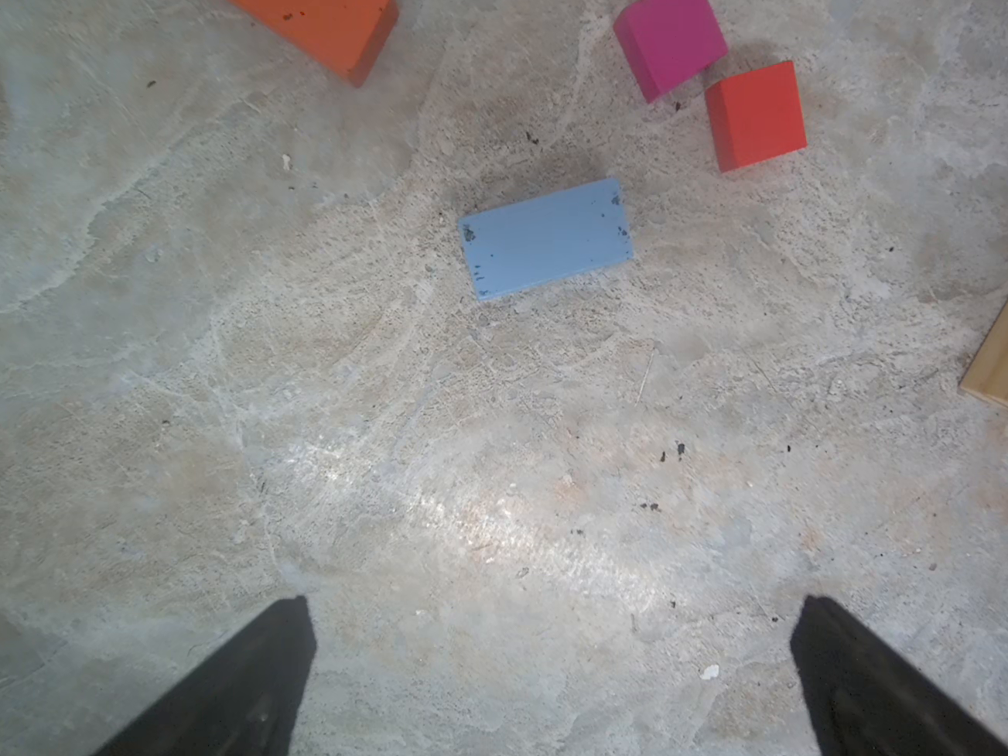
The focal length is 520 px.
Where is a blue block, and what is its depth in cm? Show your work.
Position in the image: (551, 237)
Opposite edges: (467, 260), (626, 218)
Apparent size = sqrt((626 - 467)^2 + (260 - 218)^2) = 164 px
Actual size ≈ 6.0 cm
Distance = focal length * actual size / apparent size = 520 * 6.0 / 164 = 19.0 cm
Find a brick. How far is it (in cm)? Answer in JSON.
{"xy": [669, 34], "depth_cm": 18.4}
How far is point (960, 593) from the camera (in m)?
0.25
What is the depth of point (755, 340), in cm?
22.1
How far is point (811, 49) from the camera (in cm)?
20.6
